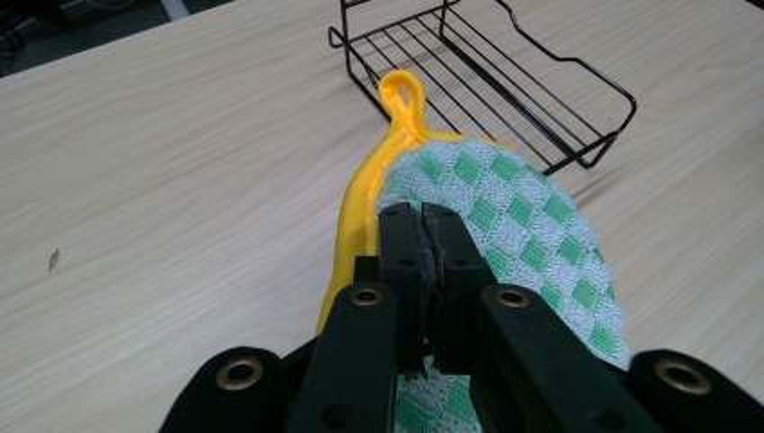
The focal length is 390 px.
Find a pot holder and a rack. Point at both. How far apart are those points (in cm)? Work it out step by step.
Pot holder: at (449, 170), depth ≈ 14.2 cm
Rack: at (512, 94), depth ≈ 34.5 cm
Gap across the image ≈ 13.0 cm
Depth gap = 34.5 − 14.2 = 20.3 cm
Straight-line distance = √(gap across the image² + depth gap²) = √(13.0² + 20.3²) = 24.1 cm
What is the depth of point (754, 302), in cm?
25.1
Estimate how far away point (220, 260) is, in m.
0.265
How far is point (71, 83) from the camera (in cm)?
35.0
